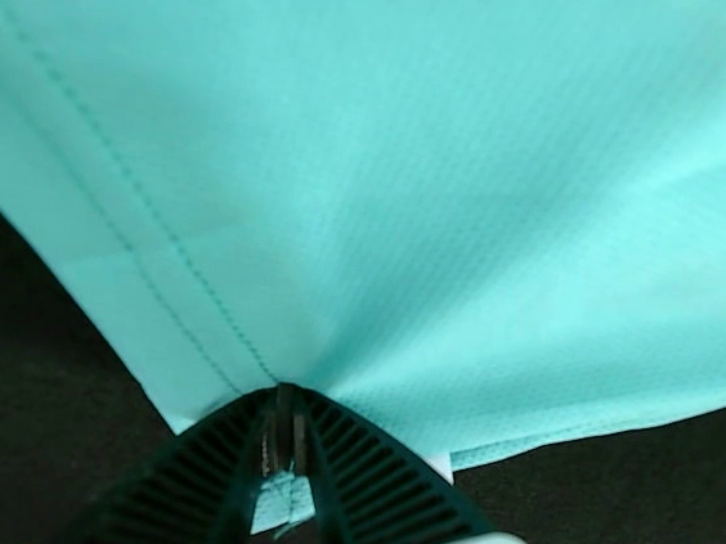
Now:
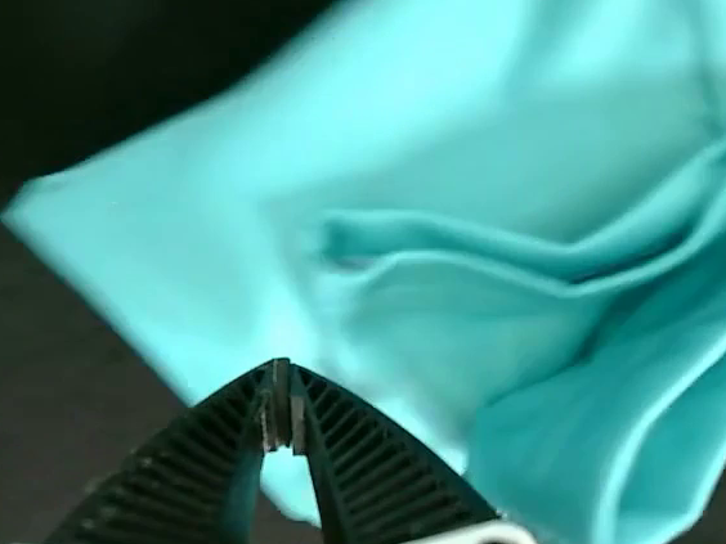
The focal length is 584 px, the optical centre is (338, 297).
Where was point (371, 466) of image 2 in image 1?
on the gripper
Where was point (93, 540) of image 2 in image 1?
on the gripper
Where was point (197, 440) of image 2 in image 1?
on the gripper
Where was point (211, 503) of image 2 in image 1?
on the gripper
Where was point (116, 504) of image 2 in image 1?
on the gripper
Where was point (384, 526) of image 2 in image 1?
on the gripper
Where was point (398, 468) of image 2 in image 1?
on the gripper
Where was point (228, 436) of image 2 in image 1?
on the gripper
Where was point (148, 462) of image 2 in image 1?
on the gripper
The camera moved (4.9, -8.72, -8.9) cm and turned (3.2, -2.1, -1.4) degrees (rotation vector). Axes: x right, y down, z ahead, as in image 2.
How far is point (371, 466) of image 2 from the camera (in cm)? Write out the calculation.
Match in image 1: it moves with the camera, so can't triangulate
Depth by eye ~ 9.8 cm
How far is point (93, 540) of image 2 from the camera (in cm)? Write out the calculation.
Match in image 1: it moves with the camera, so can't triangulate
Depth by eye ~ 8.0 cm
